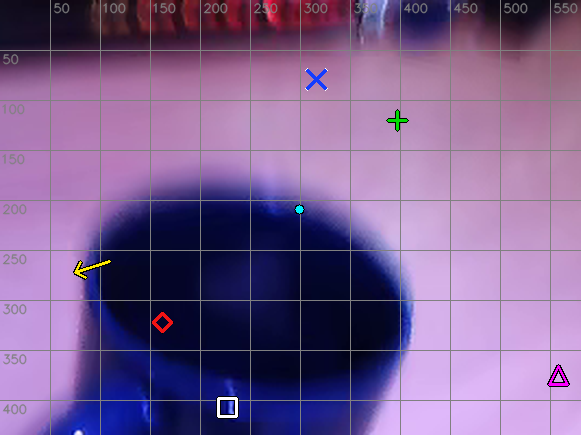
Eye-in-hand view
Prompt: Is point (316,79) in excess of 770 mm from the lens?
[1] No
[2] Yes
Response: 1

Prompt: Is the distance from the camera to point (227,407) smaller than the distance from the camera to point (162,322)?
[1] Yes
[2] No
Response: 1

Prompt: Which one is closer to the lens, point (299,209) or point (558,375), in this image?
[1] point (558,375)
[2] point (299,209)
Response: 2

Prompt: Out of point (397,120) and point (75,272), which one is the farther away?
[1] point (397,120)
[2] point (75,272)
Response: 1

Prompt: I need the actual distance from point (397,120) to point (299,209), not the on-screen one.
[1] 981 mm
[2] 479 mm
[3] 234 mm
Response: 3

